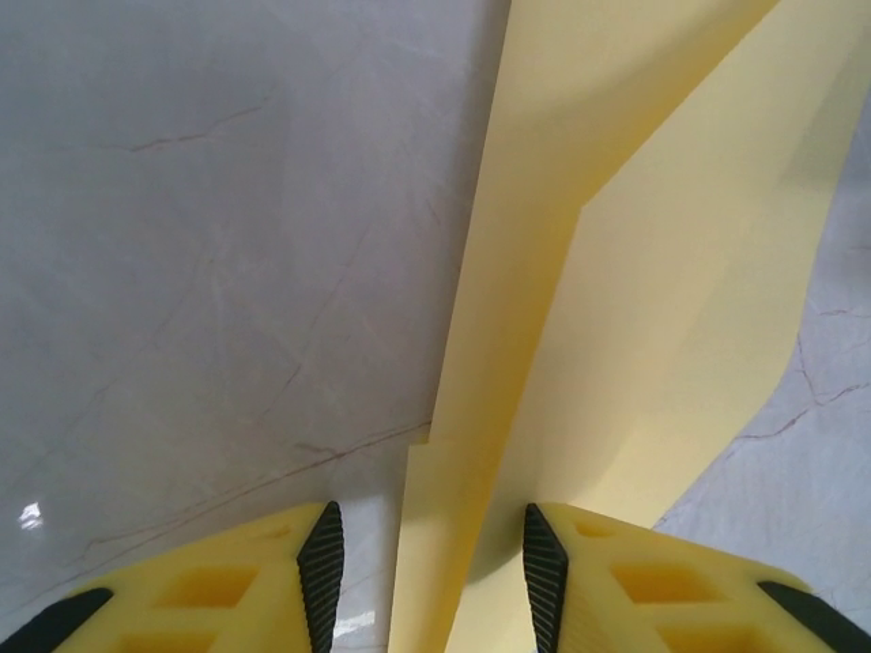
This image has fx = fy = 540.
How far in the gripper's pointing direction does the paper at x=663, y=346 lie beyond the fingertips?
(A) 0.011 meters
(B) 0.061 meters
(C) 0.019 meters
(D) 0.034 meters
D
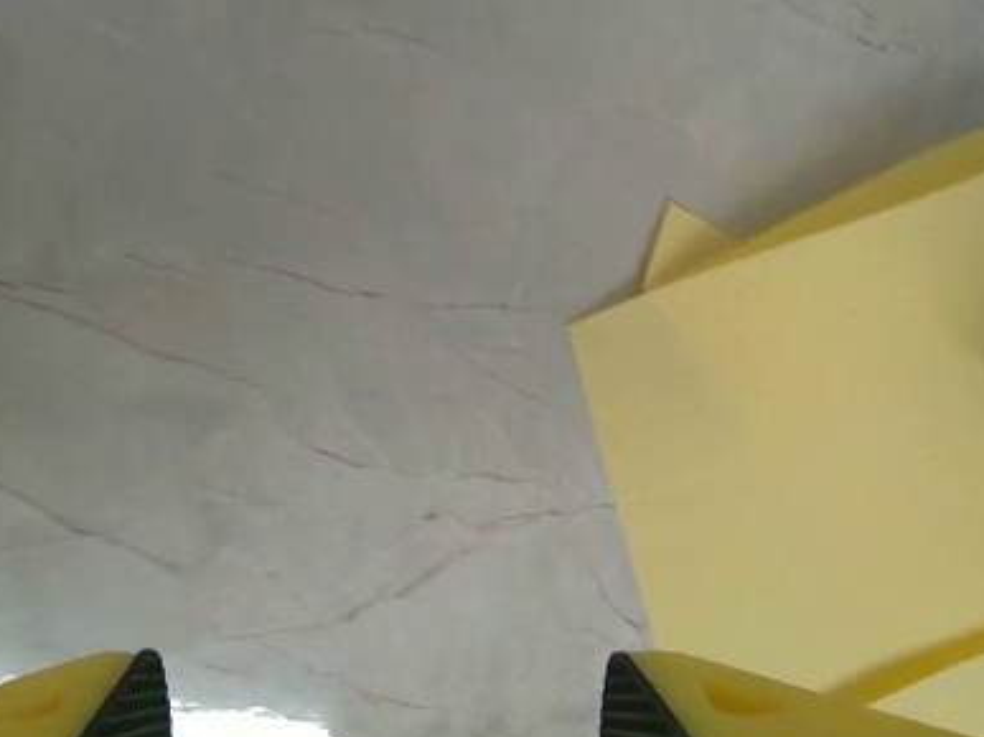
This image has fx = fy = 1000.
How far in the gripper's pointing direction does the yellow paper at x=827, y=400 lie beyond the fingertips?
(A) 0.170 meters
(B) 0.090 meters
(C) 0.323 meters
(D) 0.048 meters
B
